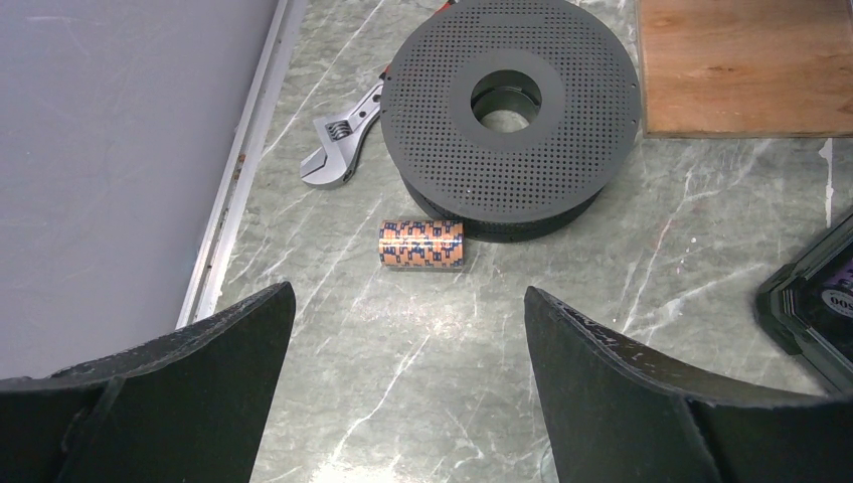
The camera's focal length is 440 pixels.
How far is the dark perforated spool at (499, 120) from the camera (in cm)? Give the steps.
Real span ≈ 19.5 cm
Edge pixels: (381, 120), (639, 120)
Span in the image = 639 − 381 = 258 px
Depth = focal length × real span / span in the image = 440 × 19.5 / 258 = 33.3 cm
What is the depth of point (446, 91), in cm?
34.6
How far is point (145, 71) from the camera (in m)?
0.355
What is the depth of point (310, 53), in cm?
44.9
